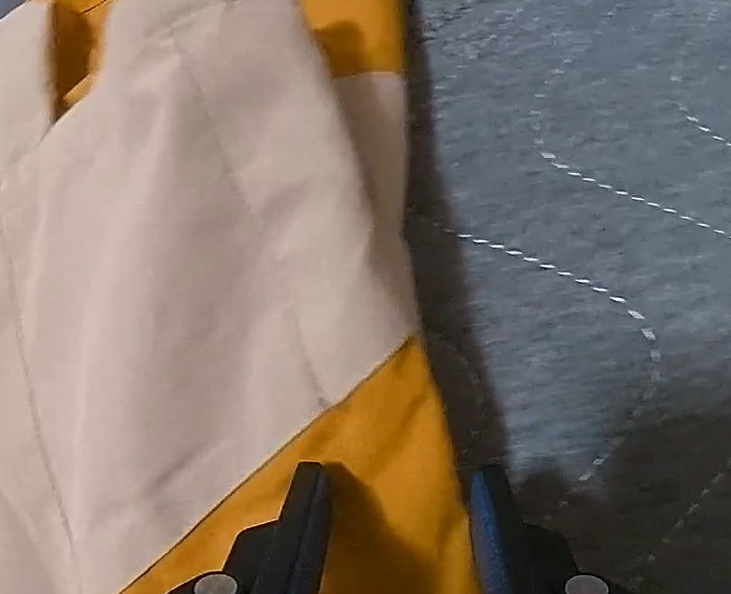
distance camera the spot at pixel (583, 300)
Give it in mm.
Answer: About 159 mm
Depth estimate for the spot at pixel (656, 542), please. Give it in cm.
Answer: About 13.5 cm
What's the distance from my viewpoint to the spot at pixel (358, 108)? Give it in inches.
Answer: About 7.1 in
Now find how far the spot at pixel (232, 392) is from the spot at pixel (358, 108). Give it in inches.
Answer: About 3.9 in
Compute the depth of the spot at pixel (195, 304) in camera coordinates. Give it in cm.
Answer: About 14.5 cm
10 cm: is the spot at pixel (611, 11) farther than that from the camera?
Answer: Yes
